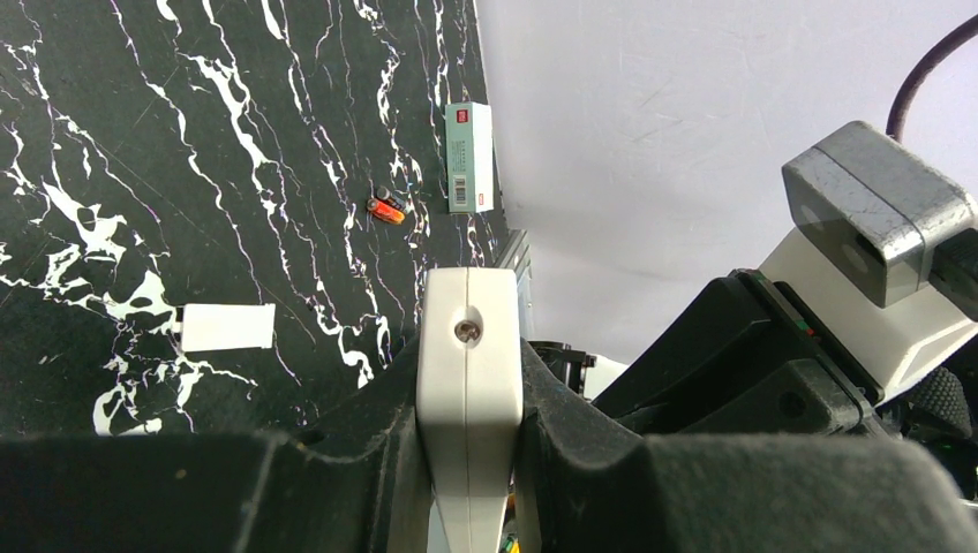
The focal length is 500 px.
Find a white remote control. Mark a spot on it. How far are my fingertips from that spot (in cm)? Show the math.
Where the fingertips would meet: pixel (472, 340), depth ≈ 14.9 cm
White remote control: pixel (466, 304), depth ≈ 10.1 cm
Forward = object depth − fingertip depth = 10.1 − 14.9 = -4.8 cm
Right of the fingertips ≈ 0.0 cm
Down from the fingertips ≈ -1.3 cm
Straight-line distance = √(forward² + right² + down²) = √((-4.8)² + 0.0² + (-1.3)²) = 5.0 cm
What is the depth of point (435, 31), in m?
0.487
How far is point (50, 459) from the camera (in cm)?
3.3
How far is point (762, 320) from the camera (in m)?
0.166
